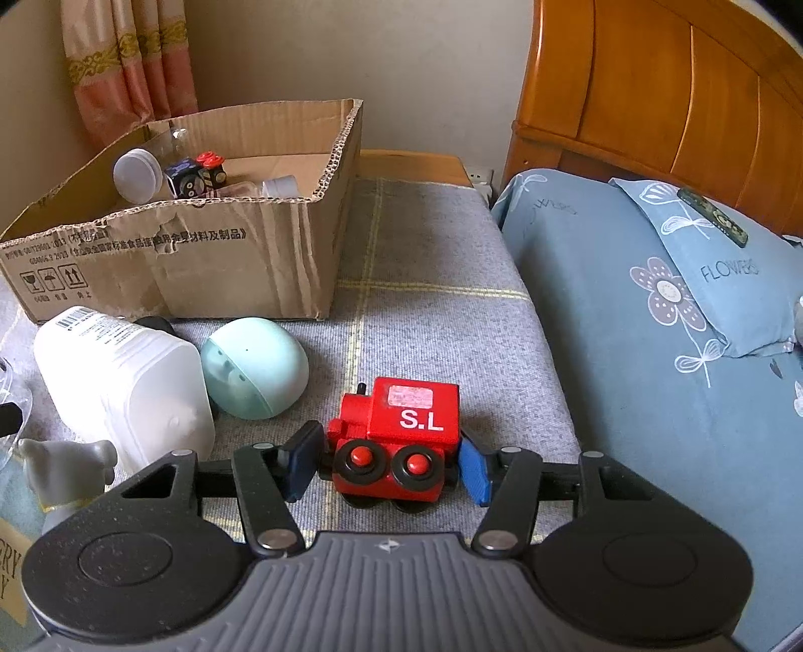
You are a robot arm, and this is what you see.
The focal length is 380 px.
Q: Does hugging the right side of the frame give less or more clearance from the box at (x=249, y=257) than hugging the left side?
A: more
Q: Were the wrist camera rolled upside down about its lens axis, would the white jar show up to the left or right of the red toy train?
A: right
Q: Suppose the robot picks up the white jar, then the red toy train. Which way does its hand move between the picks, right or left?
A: right
